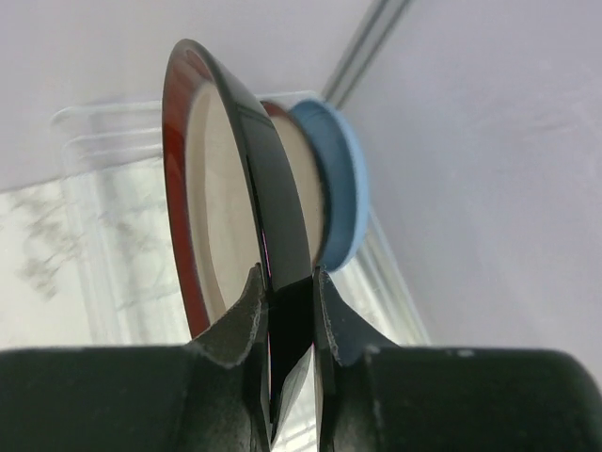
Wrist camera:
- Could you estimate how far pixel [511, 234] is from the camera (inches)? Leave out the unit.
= 15.7
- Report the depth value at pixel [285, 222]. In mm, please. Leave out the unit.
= 116
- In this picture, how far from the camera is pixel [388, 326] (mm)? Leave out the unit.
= 518
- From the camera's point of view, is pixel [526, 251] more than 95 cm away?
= No.
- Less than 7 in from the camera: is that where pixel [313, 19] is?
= No.
